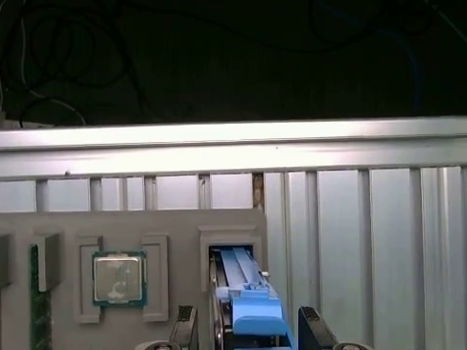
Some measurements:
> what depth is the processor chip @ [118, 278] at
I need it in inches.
The camera is 10.0 inches from the processor chip @ [118, 278].
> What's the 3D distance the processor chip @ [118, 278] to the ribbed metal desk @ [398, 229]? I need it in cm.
About 20.5 centimeters.
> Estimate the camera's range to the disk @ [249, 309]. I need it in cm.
Estimated at 12.7 centimeters.
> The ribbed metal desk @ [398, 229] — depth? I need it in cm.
The ribbed metal desk @ [398, 229] sits about 28.1 centimeters away.
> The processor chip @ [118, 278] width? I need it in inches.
About 1.4 inches, judging by the image.
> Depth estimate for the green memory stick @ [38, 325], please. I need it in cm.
Its depth is about 24.8 centimeters.
